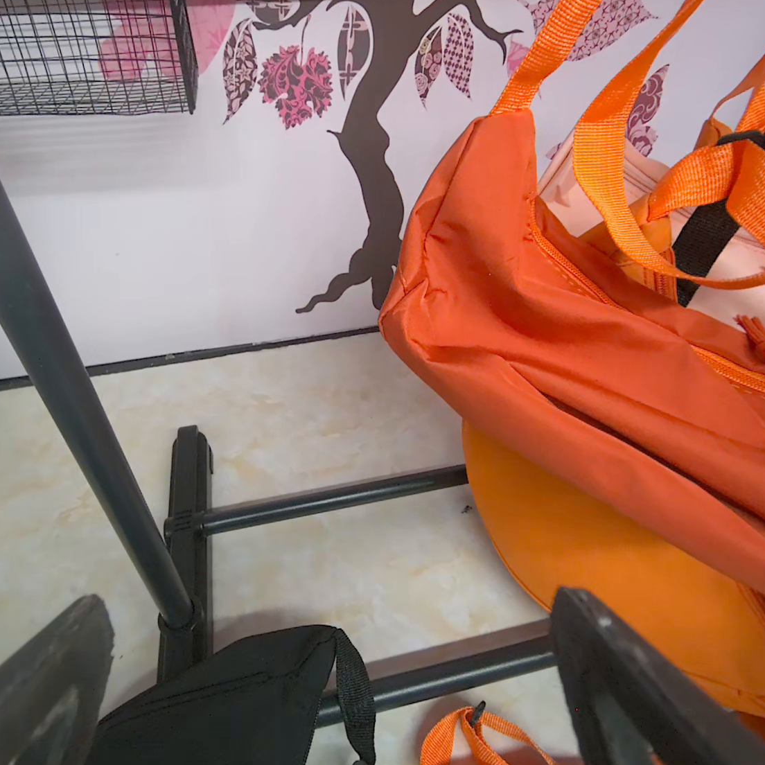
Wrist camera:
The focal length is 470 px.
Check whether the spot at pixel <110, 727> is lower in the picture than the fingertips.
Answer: Yes.
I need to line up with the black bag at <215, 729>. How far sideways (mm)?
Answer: About 69 mm to the left, I think.
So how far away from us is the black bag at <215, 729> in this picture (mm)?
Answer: Roughly 296 mm from the viewpoint.
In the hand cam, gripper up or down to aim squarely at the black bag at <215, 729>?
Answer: Move down in the image.
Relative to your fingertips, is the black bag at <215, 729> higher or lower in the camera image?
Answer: The black bag at <215, 729> is lower in the camera image.
